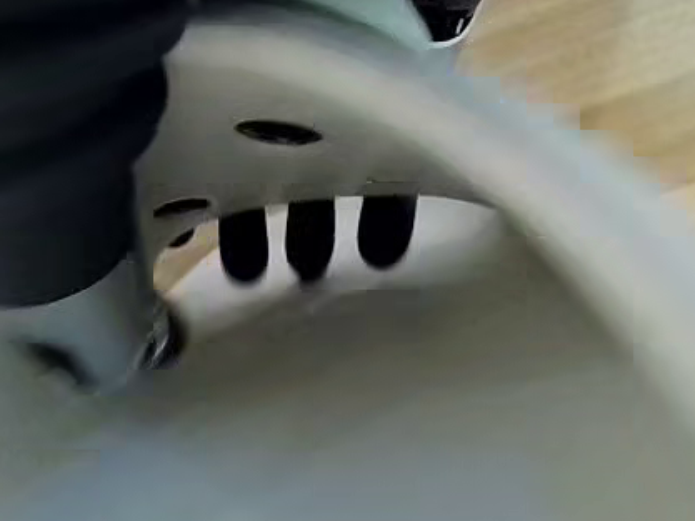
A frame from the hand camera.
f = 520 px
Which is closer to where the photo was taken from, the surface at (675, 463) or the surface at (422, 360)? The surface at (675, 463).
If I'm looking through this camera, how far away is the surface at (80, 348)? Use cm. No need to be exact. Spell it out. Nine centimetres.
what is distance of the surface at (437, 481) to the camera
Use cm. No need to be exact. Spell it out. Eight centimetres.
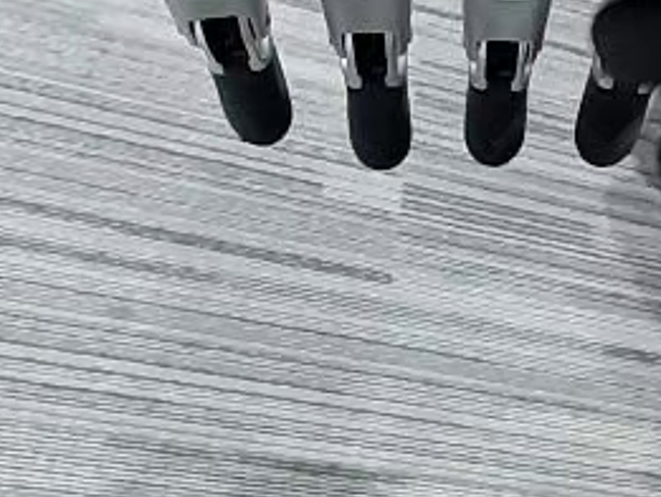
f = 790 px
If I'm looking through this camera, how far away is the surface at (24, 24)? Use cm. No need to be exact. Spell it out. Seventy-two centimetres.
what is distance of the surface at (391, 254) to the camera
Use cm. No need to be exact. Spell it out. Sixty-eight centimetres.
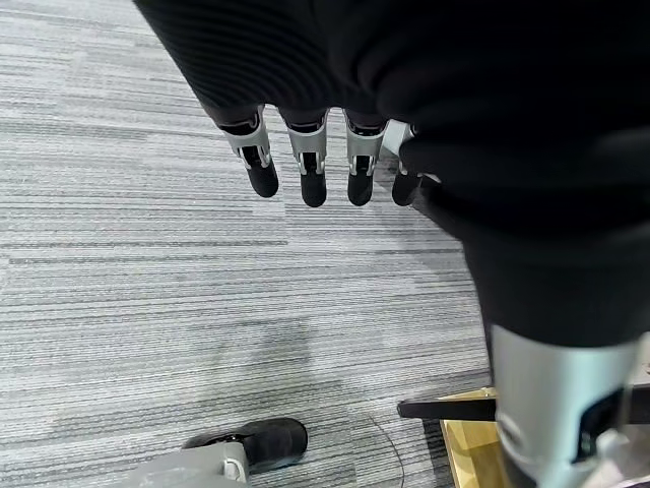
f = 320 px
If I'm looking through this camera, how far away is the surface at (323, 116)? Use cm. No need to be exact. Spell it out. Fourteen centimetres.
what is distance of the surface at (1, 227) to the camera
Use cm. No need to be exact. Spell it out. Fifty-six centimetres.
